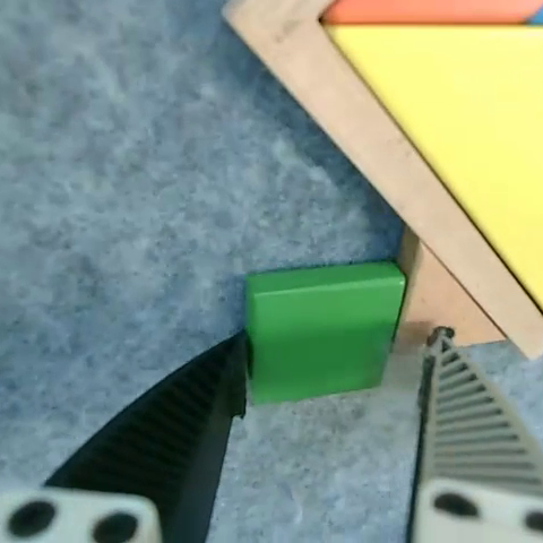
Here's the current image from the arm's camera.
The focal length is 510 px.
Question: Give three numbers, x, y, z, in inches: the position of the green square relative to the camera, with axes x forward, y right, z up.
Answer: (4.5, 0.4, -0.4)

